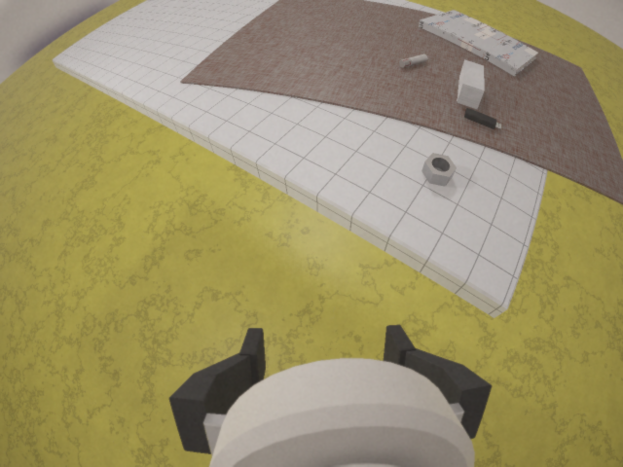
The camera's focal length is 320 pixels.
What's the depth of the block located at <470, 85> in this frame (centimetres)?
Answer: Around 30.0 centimetres
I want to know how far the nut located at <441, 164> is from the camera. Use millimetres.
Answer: Around 274 millimetres
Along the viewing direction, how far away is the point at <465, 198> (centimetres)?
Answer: Around 26.0 centimetres
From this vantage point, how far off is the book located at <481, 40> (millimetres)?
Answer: Around 394 millimetres
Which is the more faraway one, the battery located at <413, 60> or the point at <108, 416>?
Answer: The point at <108, 416>
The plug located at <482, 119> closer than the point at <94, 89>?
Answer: Yes
